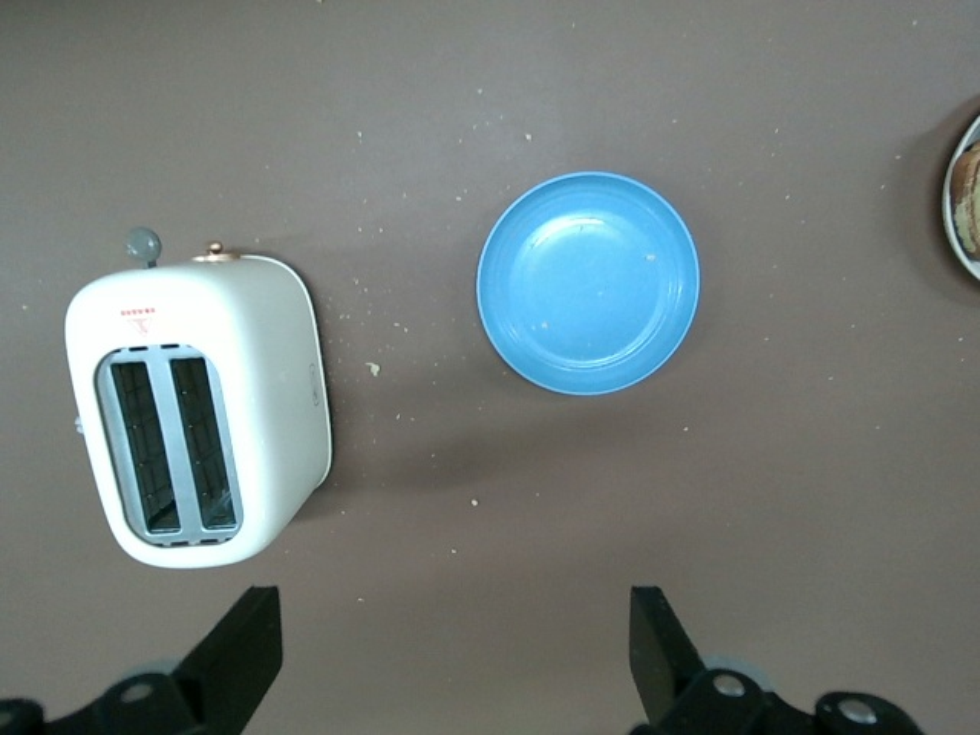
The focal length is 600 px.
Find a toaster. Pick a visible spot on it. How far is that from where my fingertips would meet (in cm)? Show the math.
Where the fingertips would meet: pixel (457, 598), depth ≈ 16.4 cm
Toaster: pixel (195, 360), depth ≈ 42.1 cm
Ahead = object depth − fingertip depth = 42.1 − 16.4 = 25.7 cm
Right of the fingertips ≈ -20.4 cm
Down from the fingertips ≈ -7.2 cm
Distance = √(ahead² + right² + down²) = √(25.7² + (-20.4)² + (-7.2)²) = 33.6 cm
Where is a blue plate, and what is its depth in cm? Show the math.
Location: (587, 274)
Edges: (508, 363), (667, 204)
Span in the image = √((667 − 508)² + (363 − 204)²) = 225 px
Physical span ≈ 19.9 cm
Distance from the camera = focal length × physical span ÷ span in the image = 600 × 19.9 ÷ 225 = 53.1 cm
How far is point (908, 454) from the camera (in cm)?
59.1
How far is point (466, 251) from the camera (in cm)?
54.6
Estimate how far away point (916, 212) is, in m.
0.538
